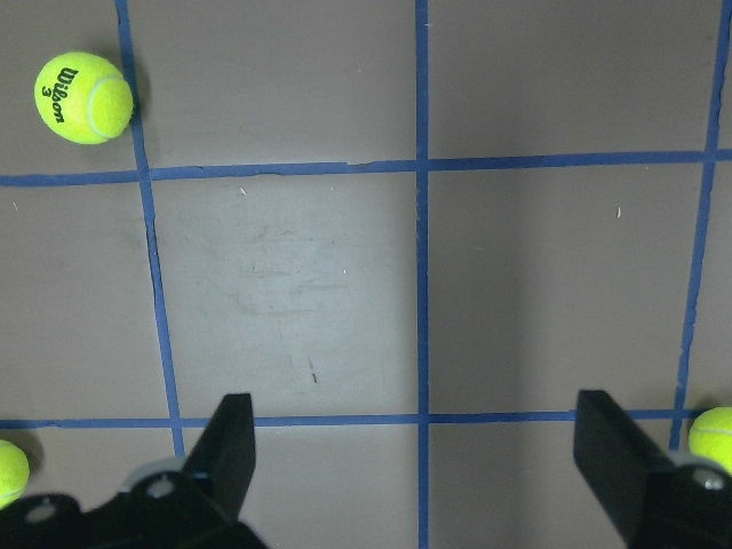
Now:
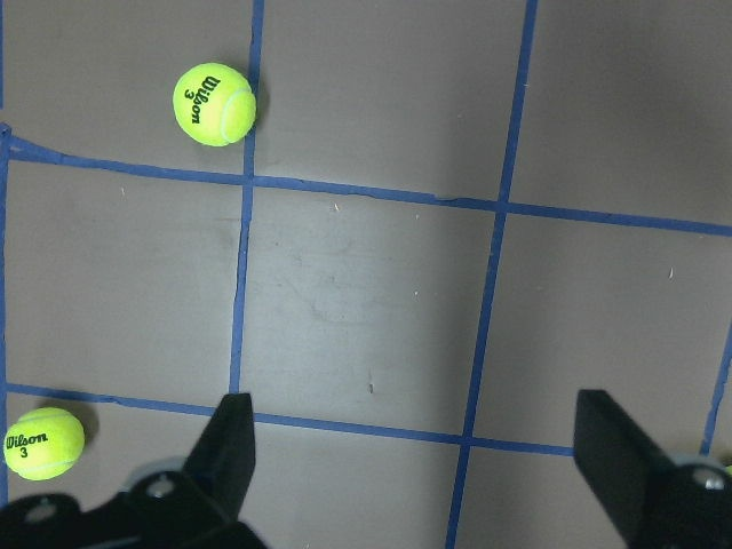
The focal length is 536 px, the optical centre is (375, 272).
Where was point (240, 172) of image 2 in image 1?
[134, 167]
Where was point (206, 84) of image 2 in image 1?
[62, 77]
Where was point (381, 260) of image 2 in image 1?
[301, 241]
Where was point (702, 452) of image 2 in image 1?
[677, 399]
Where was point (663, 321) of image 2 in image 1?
[617, 266]
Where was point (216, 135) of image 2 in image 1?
[88, 132]
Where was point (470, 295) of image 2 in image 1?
[403, 266]
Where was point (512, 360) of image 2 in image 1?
[459, 329]
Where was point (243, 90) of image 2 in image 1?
[108, 78]
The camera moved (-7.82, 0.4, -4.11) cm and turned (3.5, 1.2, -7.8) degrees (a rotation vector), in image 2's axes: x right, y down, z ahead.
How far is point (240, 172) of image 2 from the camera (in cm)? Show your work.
Same point in image 1: (134, 167)
Lens distortion: small
With the camera's turn undone = (134, 167) rotated by (-3.5, -1.2, 7.8) degrees = (138, 167)
Parallax in x = 138 − 240 = -102 px
Pixels from centre = 138 − 375 = -237 px
Depth = (focal length × move right − pixels from centre × move ahead) / parallax = (536 × (-7.82) − (-237) × (-4.11)) / (-102) = (-4191.52 − 974.07) / (-102) = -5165.59 / (-102) = 50.6 cm
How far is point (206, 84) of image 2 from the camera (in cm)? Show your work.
Same point in image 1: (62, 77)
Lens distortion: small
With the camera's turn undone = (62, 77) rotated by (-3.5, -1.2, 7.8) degrees = (81, 71)
Parallax in x = 81 − 206 = -125 px
Pixels from centre = 81 − 375 = -294 px
Depth = (focal length × move right − pixels from centre × move ahead) / parallax = (536 × (-7.82) − (-294) × (-4.11)) / (-125) = (-4191.52 − 1208.34) / (-125) = -5399.86 / (-125) = 43.2 cm
